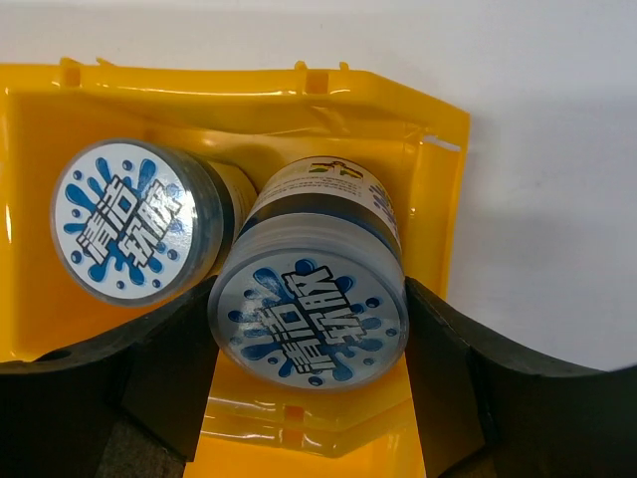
1. What's the 3D distance the point at (265, 115) to the point at (309, 118)? Tell me briefly.
Around 17 mm, point to point.
2. What's the 3D distance the point at (338, 399) to the point at (608, 240)? Tell me briefly.
Around 150 mm, point to point.
3. What's the 3D distance the point at (140, 80) to the point at (338, 384)? Tell me briefly.
Around 122 mm, point to point.
